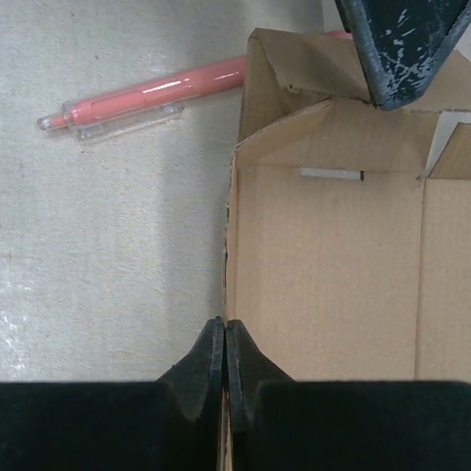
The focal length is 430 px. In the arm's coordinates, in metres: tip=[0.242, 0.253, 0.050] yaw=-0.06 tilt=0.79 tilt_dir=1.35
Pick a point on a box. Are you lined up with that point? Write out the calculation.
Box: pixel (453, 274)
Where the gripper would land if lowered vertically: (210, 327)
Error right in the image ≈ 0.114 m
Error up in the image ≈ 0.022 m
Image right, in the arm's axes = (cos(yaw), sin(yaw)) = (cos(-0.06), sin(-0.06)) = (0.998, -0.060)
Image up, in the arm's axes = (-sin(yaw), cos(yaw)) = (0.060, 0.998)
Move = error right × image right + error up × image up = 0.114 × (0.998, -0.060) + 0.022 × (0.060, 0.998) = (0.115, 0.015) m
Target = tip + move = (0.242, 0.253) + (0.115, 0.015) = (0.357, 0.268) m
Length of the move = √(0.115² + 0.015²) = 0.116 m
Lined up (within 0.02 m)? 0.116 ≥ 0.02, so no
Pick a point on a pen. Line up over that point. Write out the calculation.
Pen: pixel (144, 103)
Where the gripper would land if lowered vertically: (210, 327)
Error right in the image ≈ -0.029 m
Error up in the image ≈ 0.093 m
Image right, in the arm's axes = (cos(yaw), sin(yaw)) = (cos(-0.06), sin(-0.06)) = (0.998, -0.060)
Image up, in the arm's axes = (-sin(yaw), cos(yaw)) = (0.060, 0.998)
Move = error right × image right + error up × image up = -0.029 × (0.998, -0.060) + 0.093 × (0.060, 0.998) = (-0.023, 0.095) m
Target = tip + move = (0.242, 0.253) + (-0.023, 0.095) = (0.219, 0.348) m
Length of the move = √((-0.023)² + 0.095²) = 0.098 m
Lined up before moving (within 0.02 m)? 0.098 ≥ 0.02, so no
